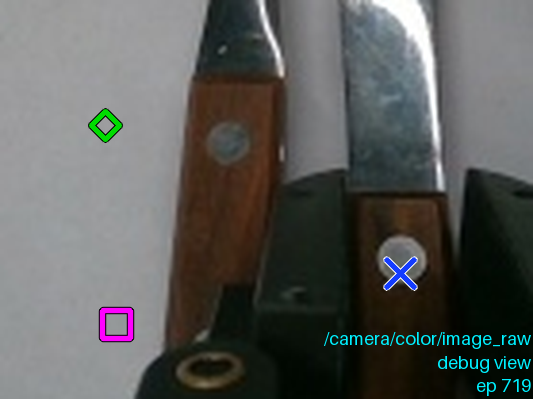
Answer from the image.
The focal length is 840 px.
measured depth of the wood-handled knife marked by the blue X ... 8.7 cm.
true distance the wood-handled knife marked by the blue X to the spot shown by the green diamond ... 5.3 cm.
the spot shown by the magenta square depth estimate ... 11.2 cm.
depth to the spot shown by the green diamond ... 12.0 cm.
